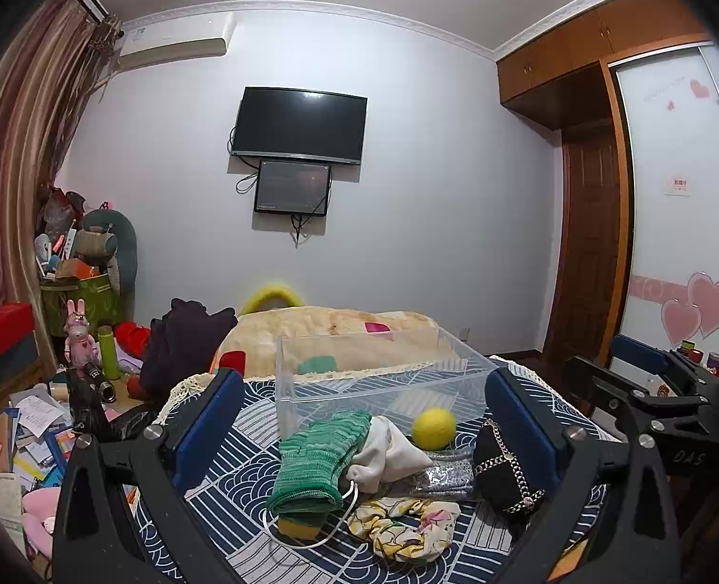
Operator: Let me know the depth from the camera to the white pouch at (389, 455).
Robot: 20.9 cm.
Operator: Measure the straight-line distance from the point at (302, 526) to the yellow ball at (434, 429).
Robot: 16.0 cm.
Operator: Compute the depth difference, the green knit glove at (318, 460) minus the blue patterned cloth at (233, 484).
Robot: -2.9 cm.
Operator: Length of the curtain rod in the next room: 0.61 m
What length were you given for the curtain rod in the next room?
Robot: The curtain rod in the next room is 0.61 m long.
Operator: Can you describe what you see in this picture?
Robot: A clear plastic bin and several small items, including a green cloth, a white pouch and a round yellow object, sit on a blue and white patterned cloth, with a cluttered corner and a wall-mounted screen behind.
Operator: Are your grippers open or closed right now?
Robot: They look open.
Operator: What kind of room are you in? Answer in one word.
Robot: Bedroom
